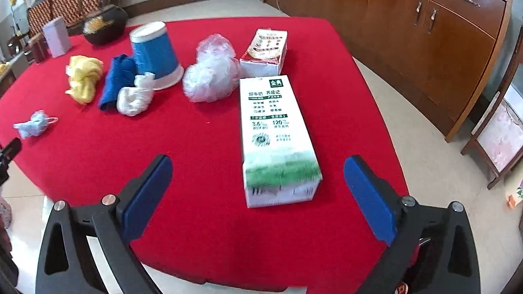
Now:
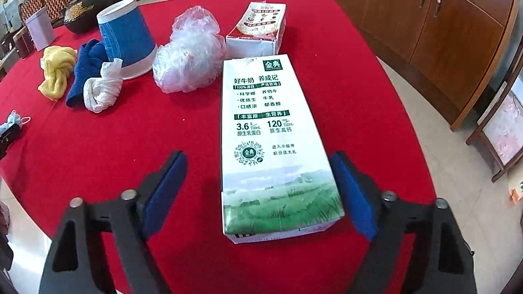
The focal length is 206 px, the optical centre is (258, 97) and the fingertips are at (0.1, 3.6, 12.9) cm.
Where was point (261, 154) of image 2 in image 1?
[268, 140]
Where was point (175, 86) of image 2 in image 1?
[202, 97]
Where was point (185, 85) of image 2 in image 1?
[209, 96]
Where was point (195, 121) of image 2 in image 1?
[217, 123]
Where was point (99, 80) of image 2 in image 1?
[134, 89]
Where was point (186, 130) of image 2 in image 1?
[210, 130]
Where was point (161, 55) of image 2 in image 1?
[192, 72]
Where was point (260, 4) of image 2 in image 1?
[266, 31]
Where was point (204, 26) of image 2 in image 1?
[224, 51]
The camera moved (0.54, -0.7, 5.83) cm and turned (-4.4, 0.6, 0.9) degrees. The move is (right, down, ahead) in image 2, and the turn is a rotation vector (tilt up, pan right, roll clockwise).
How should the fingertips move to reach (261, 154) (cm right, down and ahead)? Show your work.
Match in image 1: (268, 140)
Lens distortion: small
Corrected for the turn = (268, 140) rotated by (4.4, -0.6, -0.9) degrees = (266, 124)
Disparity in y = 124 - 154 = -30 px
Pixels from centre = 124 - 97 = 27 px
Depth = (focal length * move down - pixels from centre * move ahead) / disparity = (206 * (-0.7) - 27 * 5.83) / (-30) = (-144.2 - 157.41) / (-30) = -301.61 / (-30) = 10.1 cm
Right of the camera = (x - centre x) * depth / focal length = (261 - 258) * 10.1 / 206 = 0.1 cm
Down from the camera = (y - centre y) * depth / focal length = (154 - 97) * 10.1 / 206 = 2.8 cm
Offset = (right, down, depth) - fingertips = (0.1, 2.8, 10.1) - (0.1, 3.6, 12.9) = (0.0, -0.8, -2.8) cm
Would the fingertips close on that exact spot? maybe
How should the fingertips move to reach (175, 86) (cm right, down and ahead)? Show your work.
Match in image 1: (202, 97)
Lens distortion: too large to triangulate
Depth: about 17.0 cm
Right of the camera: about -7.2 cm
Down from the camera: about -0.9 cm
Offset = (right, down, depth) - fingertips = (-7.2, -0.9, 17.0) - (0.1, 3.6, 12.9) = (-7.3, -4.5, 4.1) cm
Would the fingertips close on that exact spot? no
